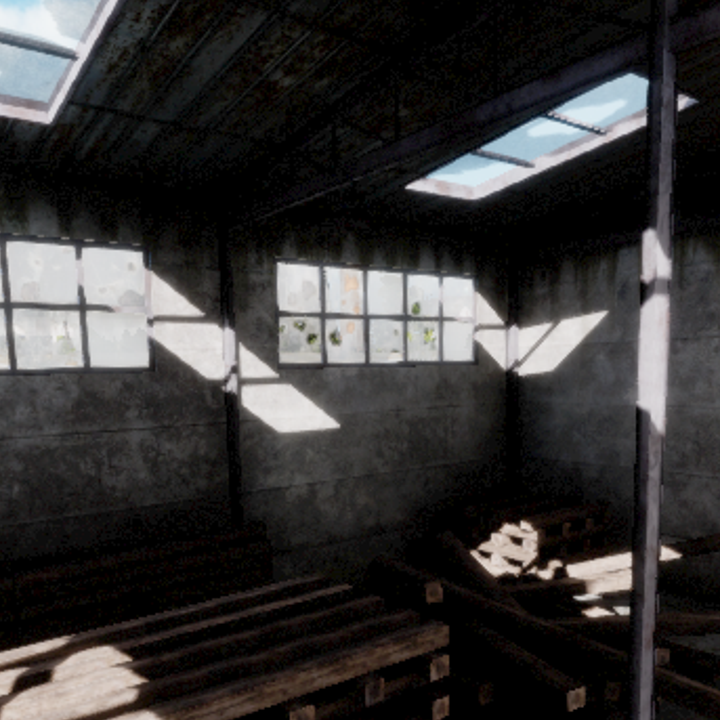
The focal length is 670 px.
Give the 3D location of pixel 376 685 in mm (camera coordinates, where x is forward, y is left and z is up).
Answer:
(6028, -153, -3121)

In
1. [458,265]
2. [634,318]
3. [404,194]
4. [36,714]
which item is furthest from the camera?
[458,265]

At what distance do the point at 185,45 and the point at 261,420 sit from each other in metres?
6.63

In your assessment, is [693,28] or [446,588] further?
[446,588]

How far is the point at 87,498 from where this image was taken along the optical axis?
416 inches

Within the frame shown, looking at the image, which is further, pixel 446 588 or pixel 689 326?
pixel 689 326

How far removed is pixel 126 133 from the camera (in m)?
9.72

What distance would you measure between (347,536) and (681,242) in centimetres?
883

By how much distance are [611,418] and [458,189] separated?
592 centimetres

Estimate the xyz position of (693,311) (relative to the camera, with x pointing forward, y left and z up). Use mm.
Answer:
(13688, -6450, 809)

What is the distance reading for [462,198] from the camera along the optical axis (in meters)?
13.9

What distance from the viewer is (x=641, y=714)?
5845 millimetres

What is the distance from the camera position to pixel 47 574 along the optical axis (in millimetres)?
8967

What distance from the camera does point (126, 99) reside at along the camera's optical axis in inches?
348

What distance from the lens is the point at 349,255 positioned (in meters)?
14.1

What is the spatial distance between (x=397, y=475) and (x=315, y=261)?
16.1ft

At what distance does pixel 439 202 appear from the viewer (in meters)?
14.1

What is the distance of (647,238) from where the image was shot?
5939 millimetres

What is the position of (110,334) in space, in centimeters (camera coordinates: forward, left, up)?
(5403, 2023, 168)

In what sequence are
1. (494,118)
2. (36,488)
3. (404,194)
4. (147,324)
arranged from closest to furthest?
(494,118) → (36,488) → (147,324) → (404,194)

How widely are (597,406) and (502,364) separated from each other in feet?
8.57

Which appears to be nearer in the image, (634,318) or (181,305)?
(181,305)

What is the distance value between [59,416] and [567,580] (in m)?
8.48
